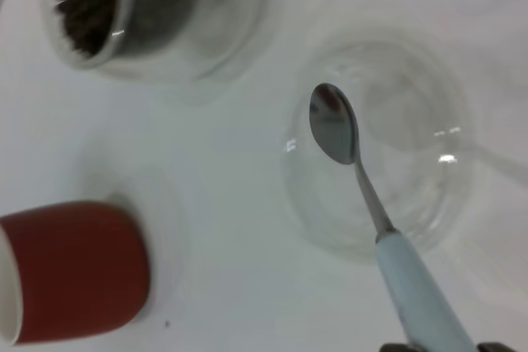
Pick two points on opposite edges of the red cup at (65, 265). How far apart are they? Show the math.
True size ≈ 8.5 cm
Opposite edges: (57, 204), (75, 337)
Apparent size = √((75 - 57)² + (337 - 204)²) = 134 px
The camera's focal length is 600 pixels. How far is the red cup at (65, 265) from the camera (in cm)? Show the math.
Depth = focal length × true size / apparent size = 600 × 8.5 / 134 = 38.1 cm
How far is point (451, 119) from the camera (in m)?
0.208
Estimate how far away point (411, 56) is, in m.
0.216
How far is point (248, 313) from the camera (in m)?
0.315
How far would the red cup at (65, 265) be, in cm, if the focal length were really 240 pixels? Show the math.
Depth = focal length × true size / apparent size = 240 × 8.5 / 134 = 15.2 cm
